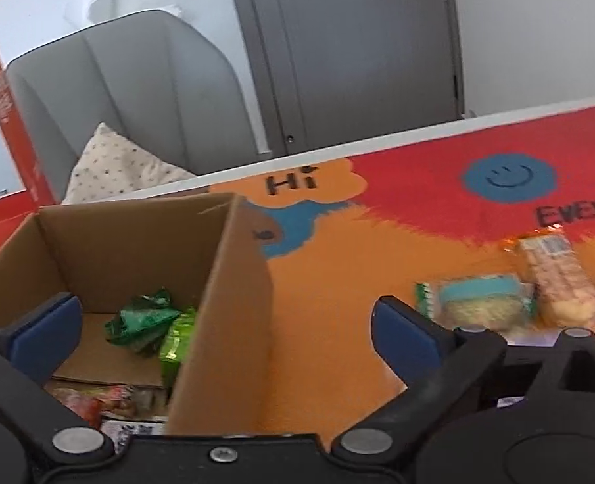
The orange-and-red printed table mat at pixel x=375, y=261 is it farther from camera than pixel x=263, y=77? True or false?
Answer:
False
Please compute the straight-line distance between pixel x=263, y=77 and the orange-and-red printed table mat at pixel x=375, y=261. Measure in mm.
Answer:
About 1627 mm.
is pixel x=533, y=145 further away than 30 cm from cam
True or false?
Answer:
True
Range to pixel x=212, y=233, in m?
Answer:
Close to 0.304 m.
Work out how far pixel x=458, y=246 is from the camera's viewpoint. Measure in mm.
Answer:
That's 369 mm.
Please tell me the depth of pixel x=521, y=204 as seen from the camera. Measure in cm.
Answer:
39.6 cm from the camera.
